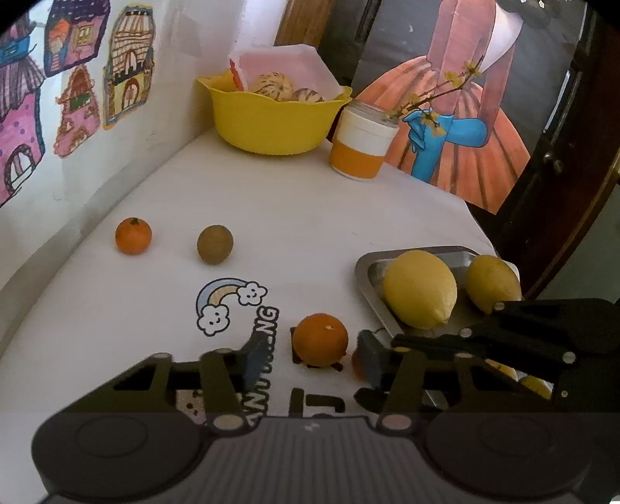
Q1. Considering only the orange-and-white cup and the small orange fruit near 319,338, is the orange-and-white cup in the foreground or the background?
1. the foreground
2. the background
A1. 2

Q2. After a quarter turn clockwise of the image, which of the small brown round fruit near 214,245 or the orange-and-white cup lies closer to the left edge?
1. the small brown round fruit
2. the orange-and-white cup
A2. 1

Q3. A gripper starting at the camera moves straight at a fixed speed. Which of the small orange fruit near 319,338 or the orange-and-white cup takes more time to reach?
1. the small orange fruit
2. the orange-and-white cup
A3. 2

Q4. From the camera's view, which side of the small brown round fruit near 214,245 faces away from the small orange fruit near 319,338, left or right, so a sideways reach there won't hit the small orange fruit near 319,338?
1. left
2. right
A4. 1

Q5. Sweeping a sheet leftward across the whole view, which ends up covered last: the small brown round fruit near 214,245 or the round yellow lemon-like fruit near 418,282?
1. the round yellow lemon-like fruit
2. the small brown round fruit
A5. 2

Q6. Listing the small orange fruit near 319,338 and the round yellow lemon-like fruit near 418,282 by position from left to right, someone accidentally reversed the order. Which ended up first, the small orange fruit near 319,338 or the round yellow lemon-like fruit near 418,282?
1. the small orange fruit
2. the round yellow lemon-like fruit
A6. 2

